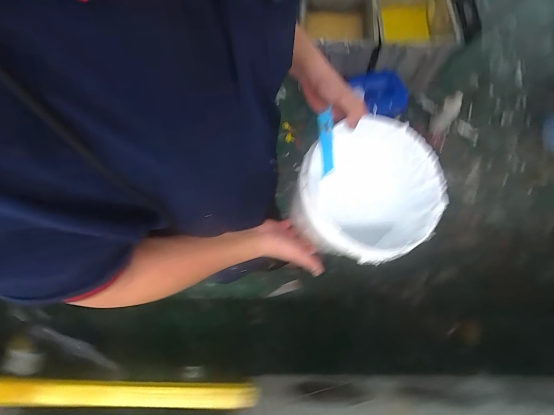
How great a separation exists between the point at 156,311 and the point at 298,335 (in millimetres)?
684

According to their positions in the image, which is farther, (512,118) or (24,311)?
(512,118)

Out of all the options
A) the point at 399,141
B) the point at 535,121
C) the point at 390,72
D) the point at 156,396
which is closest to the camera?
the point at 399,141

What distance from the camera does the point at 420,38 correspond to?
4.670ft

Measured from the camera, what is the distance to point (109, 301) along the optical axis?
1.067 ft

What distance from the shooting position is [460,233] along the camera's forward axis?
1.288 m

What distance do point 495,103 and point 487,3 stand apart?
761 mm

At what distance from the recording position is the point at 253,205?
493 mm

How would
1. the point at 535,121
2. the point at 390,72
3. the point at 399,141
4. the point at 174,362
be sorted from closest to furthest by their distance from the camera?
the point at 399,141 → the point at 174,362 → the point at 390,72 → the point at 535,121

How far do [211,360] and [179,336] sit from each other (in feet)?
0.611

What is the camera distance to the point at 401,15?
1.514 m

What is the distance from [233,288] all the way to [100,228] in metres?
1.226

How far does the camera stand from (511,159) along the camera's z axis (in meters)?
1.474

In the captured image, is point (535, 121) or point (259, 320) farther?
point (535, 121)

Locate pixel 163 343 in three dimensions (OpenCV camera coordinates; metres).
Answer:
(-0.513, 0.614, 1.213)

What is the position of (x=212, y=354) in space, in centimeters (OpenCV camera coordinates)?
(-29.4, 67.1, 122.8)

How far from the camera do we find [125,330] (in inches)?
48.27

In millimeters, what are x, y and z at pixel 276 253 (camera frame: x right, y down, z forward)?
(-2, 83, 486)

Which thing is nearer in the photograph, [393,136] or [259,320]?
[393,136]

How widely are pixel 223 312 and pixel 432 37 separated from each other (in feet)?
5.741

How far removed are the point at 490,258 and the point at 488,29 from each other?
1.593 meters

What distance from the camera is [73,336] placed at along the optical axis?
1.180m

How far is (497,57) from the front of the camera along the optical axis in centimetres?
172.8
